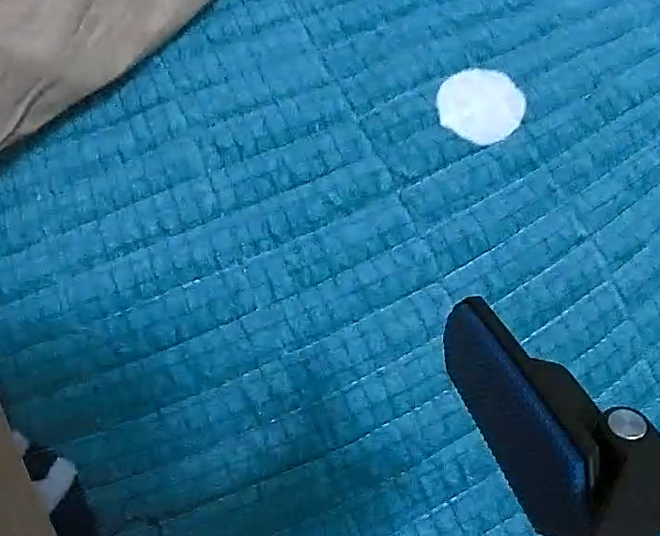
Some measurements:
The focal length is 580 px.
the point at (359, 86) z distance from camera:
9.5 inches
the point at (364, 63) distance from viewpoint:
9.6 inches
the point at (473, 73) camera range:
9.9 inches
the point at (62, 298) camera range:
7.7 inches
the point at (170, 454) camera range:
7.3 inches
